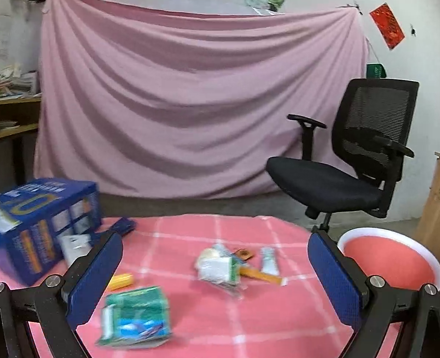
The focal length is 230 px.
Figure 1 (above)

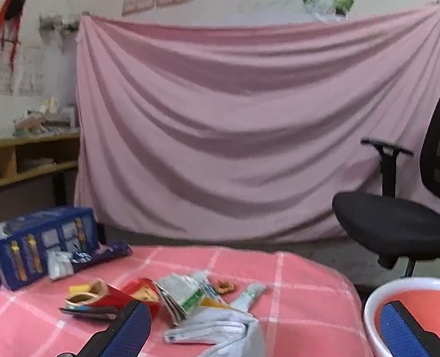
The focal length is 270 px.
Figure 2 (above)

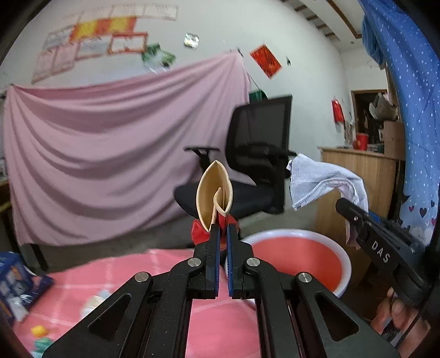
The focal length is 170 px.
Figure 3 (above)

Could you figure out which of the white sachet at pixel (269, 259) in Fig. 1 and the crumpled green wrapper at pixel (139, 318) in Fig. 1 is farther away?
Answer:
The white sachet
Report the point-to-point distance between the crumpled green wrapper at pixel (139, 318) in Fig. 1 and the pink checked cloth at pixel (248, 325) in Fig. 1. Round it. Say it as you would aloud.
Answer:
Eleven centimetres
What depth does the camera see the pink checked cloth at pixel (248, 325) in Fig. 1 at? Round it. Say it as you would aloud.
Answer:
Nineteen centimetres
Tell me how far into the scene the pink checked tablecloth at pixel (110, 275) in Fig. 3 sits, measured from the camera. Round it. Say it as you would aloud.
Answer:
Twenty-four centimetres
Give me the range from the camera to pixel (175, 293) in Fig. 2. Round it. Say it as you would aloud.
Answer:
Twenty-eight centimetres
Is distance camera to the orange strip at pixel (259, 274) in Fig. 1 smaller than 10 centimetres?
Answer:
Nope
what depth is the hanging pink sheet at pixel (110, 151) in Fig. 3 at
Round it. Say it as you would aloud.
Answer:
Eighty-one centimetres
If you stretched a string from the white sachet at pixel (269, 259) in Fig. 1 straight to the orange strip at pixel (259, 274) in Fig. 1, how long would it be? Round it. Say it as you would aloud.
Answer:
Four centimetres
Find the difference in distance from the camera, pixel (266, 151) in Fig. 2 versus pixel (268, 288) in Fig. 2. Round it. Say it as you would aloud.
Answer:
Seventy-seven centimetres
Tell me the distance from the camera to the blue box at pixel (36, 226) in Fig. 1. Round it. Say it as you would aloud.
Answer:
Nineteen centimetres
